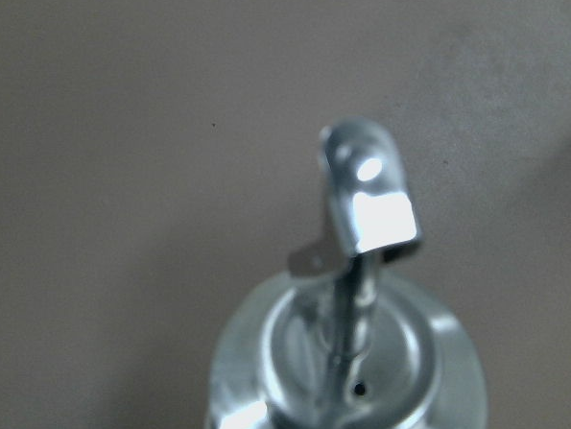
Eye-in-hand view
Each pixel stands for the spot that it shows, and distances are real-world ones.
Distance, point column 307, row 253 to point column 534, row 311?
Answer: 0.169m.
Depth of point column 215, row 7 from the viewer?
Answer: 0.334m.
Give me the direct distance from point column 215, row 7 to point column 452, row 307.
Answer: 0.281m.
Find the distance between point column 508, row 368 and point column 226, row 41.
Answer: 0.312m.
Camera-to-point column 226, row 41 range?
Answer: 0.331m.
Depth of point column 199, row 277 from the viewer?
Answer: 0.309m.
